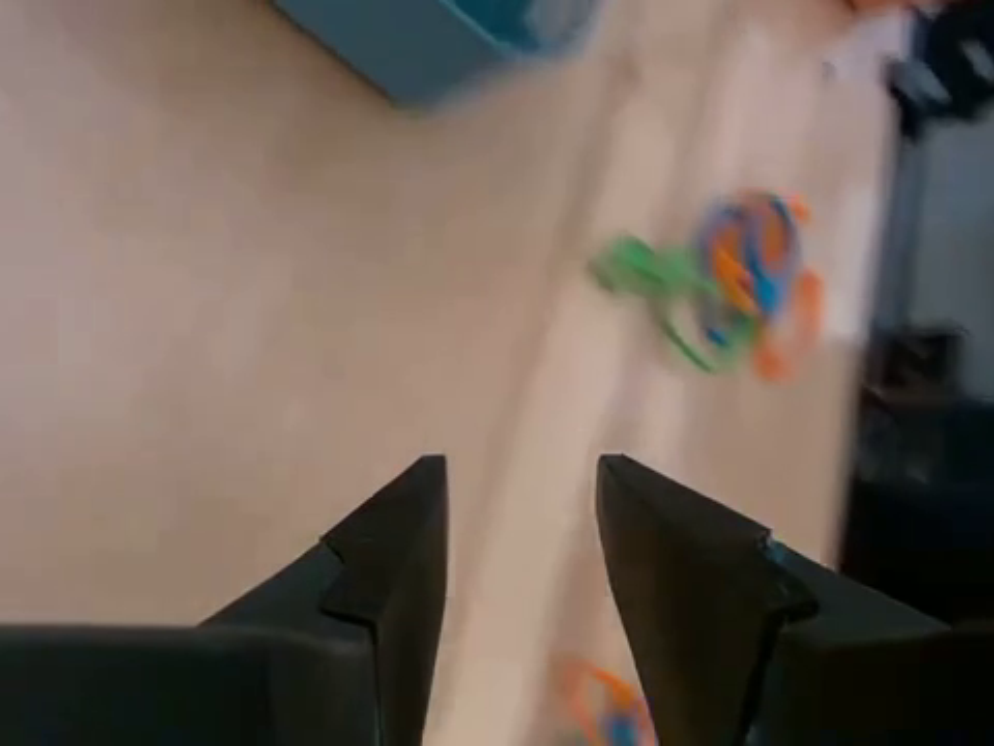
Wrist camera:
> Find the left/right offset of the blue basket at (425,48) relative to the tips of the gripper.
2.1 cm left
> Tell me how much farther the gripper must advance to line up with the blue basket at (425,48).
11.9 cm
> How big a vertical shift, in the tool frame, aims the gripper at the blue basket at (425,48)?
7.9 cm up
